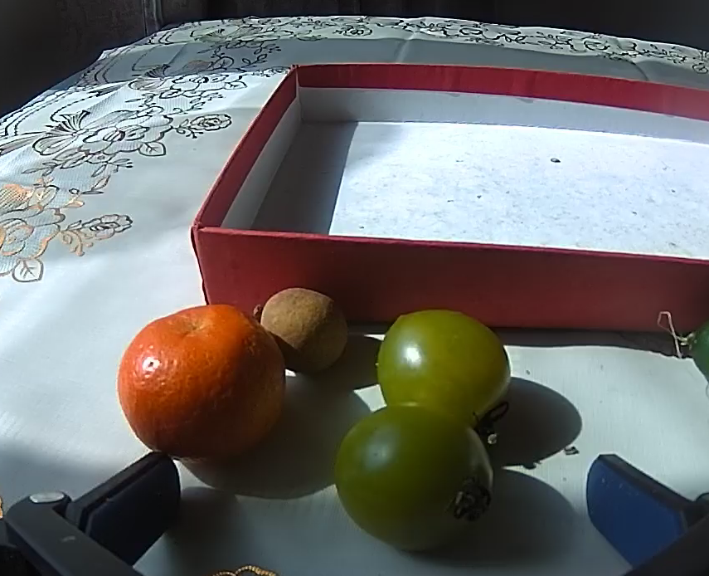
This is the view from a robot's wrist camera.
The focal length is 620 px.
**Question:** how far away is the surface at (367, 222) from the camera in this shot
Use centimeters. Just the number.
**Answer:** 25.2

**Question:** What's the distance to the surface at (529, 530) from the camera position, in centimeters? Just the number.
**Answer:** 13.6

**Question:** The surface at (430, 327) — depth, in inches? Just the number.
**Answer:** 6.1

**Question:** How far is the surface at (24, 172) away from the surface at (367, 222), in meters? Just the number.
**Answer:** 0.211

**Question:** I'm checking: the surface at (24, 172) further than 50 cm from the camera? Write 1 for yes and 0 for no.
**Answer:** 0

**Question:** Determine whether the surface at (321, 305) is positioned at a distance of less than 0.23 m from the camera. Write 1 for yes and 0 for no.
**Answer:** 1

